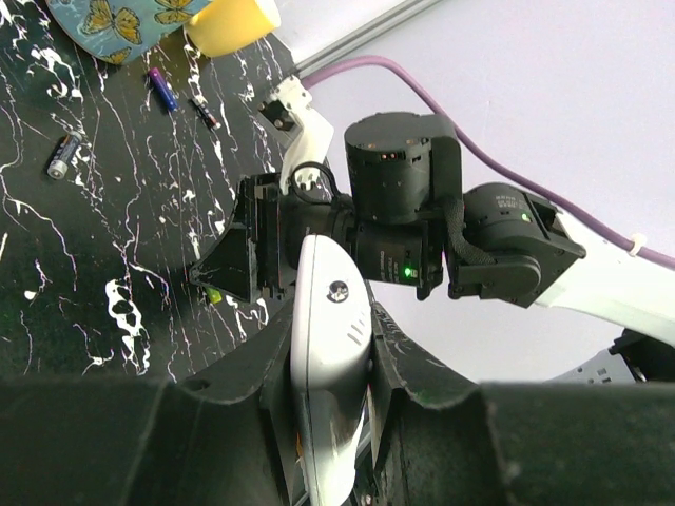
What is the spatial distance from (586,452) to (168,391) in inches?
1.30

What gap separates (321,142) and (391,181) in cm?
9.3

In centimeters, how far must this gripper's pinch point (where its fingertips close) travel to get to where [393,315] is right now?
74.3

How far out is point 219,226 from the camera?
43.9cm

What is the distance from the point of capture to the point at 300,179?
31.8 cm

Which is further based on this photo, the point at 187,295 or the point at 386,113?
the point at 187,295

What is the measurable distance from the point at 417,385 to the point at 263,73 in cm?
72.8

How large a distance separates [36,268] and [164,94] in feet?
0.795

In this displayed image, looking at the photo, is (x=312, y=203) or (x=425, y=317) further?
(x=425, y=317)

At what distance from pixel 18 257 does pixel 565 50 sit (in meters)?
0.882

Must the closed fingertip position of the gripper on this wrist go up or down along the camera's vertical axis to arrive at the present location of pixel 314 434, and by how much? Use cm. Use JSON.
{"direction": "down", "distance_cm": 2.3}

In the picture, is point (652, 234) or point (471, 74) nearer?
point (652, 234)

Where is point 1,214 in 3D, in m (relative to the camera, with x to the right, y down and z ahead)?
(-0.203, -0.026, 0.245)

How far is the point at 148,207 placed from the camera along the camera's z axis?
354mm

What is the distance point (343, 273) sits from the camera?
4.06 inches

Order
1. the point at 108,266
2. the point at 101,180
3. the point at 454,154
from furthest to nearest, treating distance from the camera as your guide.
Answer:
the point at 101,180
the point at 108,266
the point at 454,154

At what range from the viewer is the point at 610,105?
2.376 feet

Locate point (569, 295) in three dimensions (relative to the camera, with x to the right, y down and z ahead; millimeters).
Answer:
(165, 28, 293)

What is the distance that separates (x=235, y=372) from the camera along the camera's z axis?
8.1cm

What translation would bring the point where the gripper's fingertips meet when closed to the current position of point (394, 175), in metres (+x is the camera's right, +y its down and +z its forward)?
(0.034, -0.067, 0.090)

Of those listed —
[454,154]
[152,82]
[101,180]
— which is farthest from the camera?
[152,82]

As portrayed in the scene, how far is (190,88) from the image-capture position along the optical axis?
0.480m

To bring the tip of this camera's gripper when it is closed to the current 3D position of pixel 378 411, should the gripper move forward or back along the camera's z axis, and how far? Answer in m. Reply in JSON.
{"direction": "back", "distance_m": 0.072}

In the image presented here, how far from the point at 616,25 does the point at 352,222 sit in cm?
74.8

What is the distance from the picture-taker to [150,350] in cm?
30.5

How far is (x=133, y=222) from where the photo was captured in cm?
33.3

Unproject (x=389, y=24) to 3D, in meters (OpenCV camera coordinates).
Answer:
(0.108, -0.494, 0.867)
